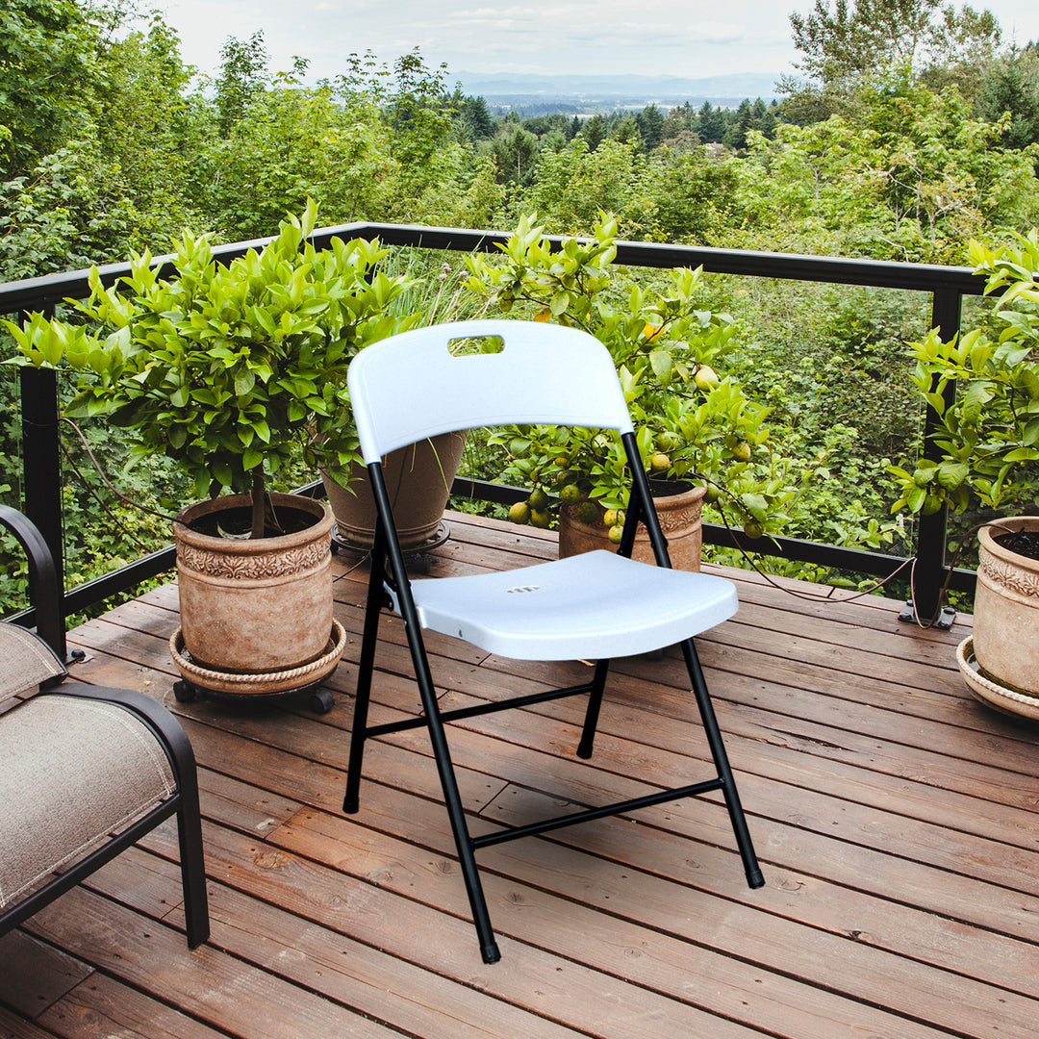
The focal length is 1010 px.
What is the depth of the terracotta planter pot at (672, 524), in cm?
275.6
